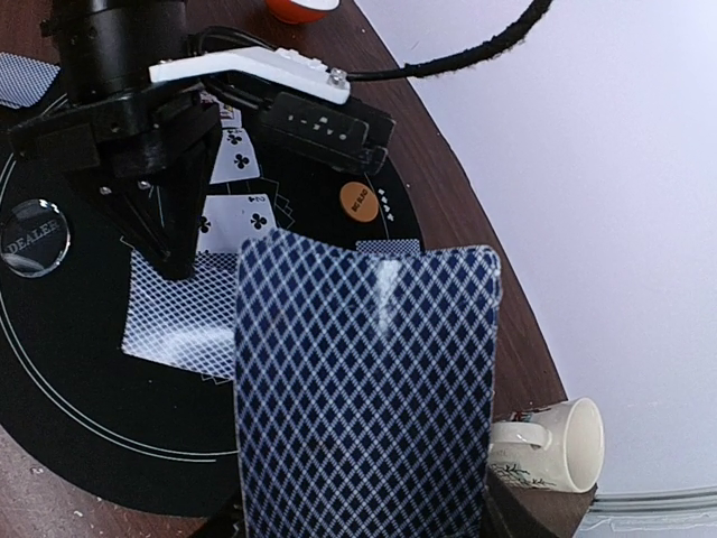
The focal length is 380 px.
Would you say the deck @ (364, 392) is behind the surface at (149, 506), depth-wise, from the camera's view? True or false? False
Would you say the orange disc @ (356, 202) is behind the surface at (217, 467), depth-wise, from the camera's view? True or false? True
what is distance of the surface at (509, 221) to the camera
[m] ~0.537 m
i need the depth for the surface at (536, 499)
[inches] ~16.4 in
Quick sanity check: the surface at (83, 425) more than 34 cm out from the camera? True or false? False
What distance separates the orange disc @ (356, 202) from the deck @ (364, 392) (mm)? ~347 mm
